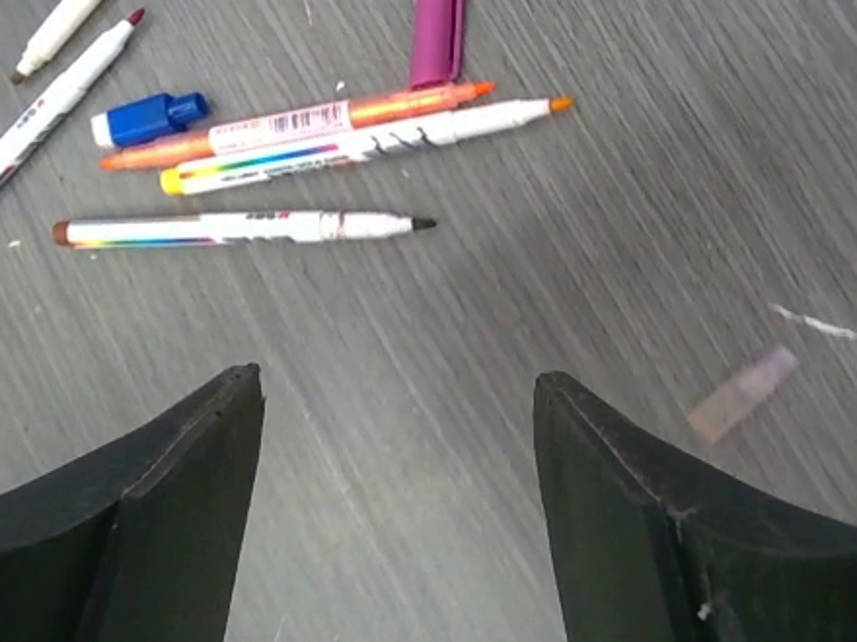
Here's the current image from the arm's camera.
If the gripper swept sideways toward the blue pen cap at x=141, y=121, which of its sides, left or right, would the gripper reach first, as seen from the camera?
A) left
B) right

B) right

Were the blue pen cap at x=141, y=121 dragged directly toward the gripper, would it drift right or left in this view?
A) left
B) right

B) right

